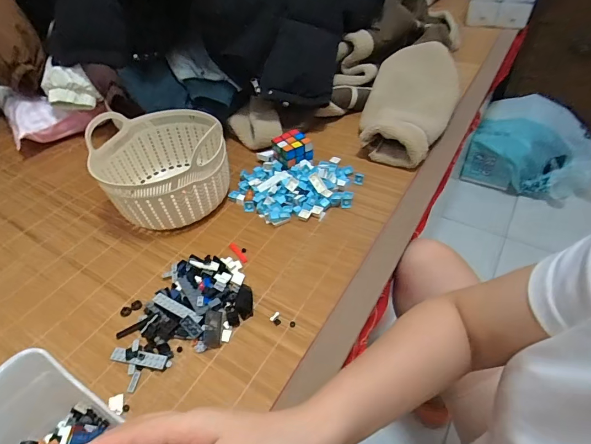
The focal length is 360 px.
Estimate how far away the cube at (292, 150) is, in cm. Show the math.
Edge pixels: (274, 154), (311, 142)
Physical size ≈ 7.7 cm
Apparent size = sqrt((311 - 274)^2 + (154 - 142)^2) = 39 px
Distance = focal length * physical size / apparent size = 360 * 7.7 / 39 = 71.1 cm
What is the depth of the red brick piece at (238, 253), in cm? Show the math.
Edge pixels: (231, 243), (246, 262)
Physical size ≈ 4.0 cm
Apparent size = sqrt((246 - 231)^2 + (262 - 243)^2) = 24 px
Distance = focal length * physical size / apparent size = 360 * 4.0 / 24 = 60.0 cm
